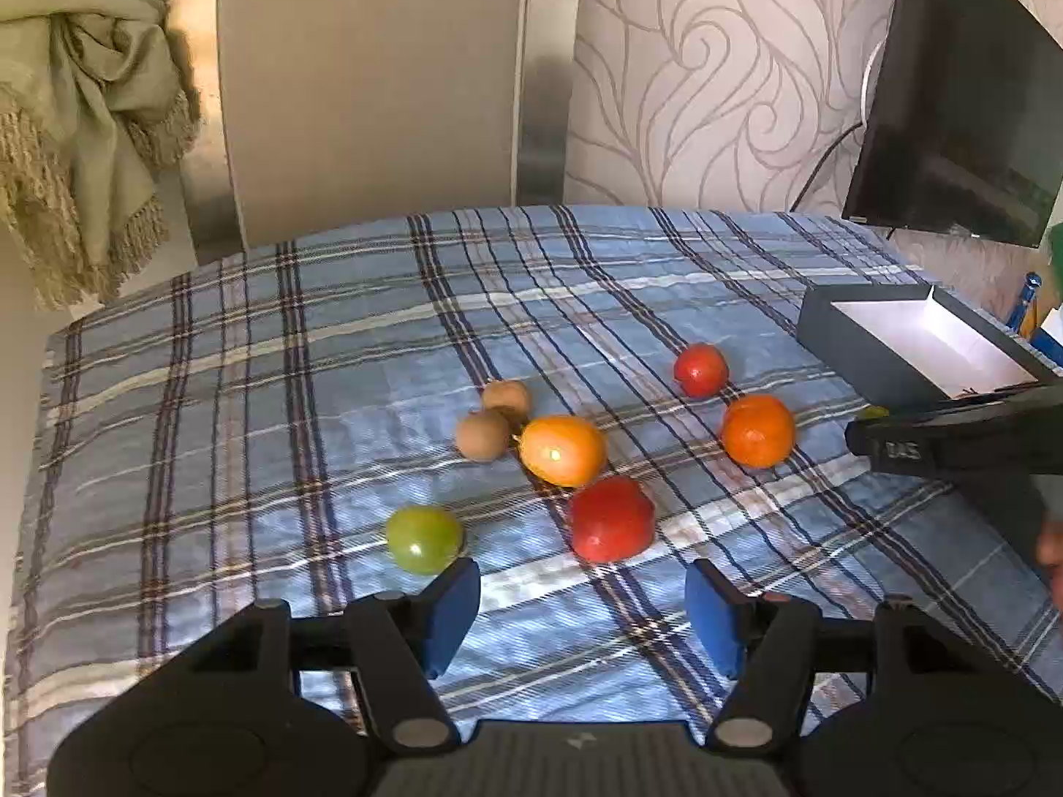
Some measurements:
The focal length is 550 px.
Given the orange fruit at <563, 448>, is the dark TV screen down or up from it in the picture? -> up
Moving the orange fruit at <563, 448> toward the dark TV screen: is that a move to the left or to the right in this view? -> right
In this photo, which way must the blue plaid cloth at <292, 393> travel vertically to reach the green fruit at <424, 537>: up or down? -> down
